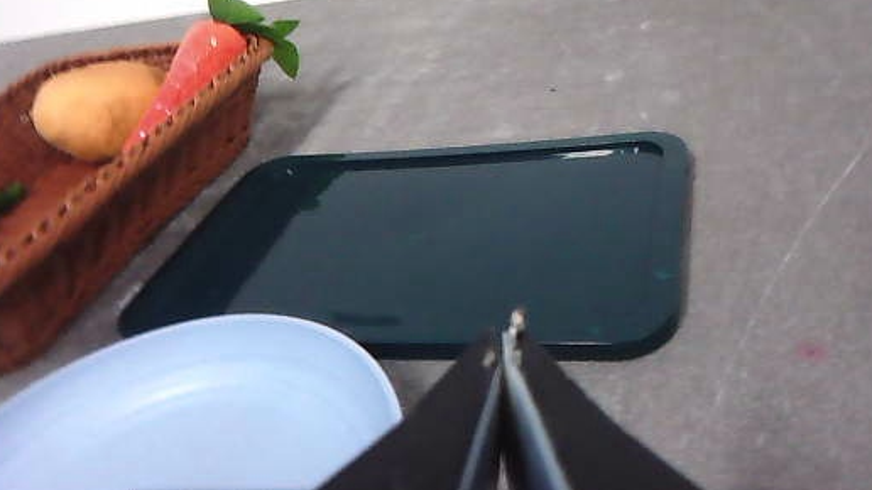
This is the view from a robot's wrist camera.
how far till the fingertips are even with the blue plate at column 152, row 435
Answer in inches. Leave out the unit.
6.0
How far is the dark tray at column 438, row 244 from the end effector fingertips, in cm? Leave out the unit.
25.1
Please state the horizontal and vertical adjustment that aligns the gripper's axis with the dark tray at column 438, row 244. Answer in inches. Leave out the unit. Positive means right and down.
(-1.3, 3.2)
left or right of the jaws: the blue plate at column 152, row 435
left
